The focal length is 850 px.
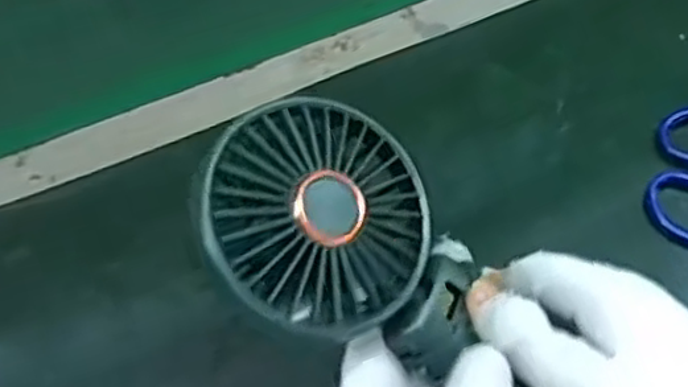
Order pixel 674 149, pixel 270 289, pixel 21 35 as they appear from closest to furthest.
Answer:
pixel 270 289, pixel 674 149, pixel 21 35

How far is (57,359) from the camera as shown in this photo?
0.450 metres

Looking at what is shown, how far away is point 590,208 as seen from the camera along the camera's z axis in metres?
0.430

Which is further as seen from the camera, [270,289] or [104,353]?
[104,353]

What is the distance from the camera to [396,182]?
333mm

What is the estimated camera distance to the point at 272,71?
1.710 ft

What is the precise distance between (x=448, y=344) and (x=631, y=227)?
148 mm

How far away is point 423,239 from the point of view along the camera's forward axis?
327 mm

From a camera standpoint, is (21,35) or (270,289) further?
(21,35)

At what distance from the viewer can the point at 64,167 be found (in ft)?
1.687

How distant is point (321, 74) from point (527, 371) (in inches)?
10.05

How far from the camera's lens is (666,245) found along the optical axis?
416 millimetres

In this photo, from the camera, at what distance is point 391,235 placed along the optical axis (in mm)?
322

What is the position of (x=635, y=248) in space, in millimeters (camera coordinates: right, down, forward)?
(147, 28, 416)

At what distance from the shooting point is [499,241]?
426 mm

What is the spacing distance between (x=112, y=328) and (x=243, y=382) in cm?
7.6

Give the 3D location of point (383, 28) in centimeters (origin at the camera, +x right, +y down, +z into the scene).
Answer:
(2.5, -10.2, 51.9)

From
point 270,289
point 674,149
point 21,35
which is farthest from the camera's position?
point 21,35

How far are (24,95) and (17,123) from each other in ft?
0.062

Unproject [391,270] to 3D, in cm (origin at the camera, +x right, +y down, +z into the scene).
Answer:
(1.9, 2.7, 31.6)

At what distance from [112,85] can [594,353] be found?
425mm

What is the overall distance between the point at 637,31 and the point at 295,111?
0.265 m
